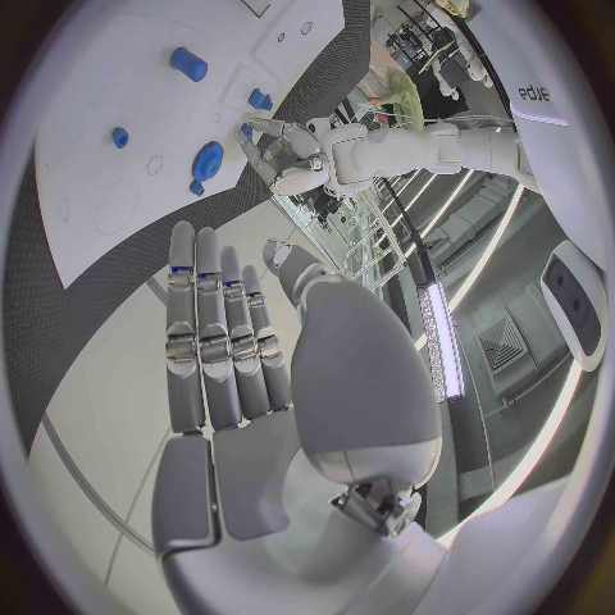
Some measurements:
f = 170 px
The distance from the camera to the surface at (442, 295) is 497 mm.
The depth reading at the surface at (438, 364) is 441 mm.
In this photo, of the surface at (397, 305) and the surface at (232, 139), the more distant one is the surface at (397, 305).
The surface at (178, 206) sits 239 mm from the camera.
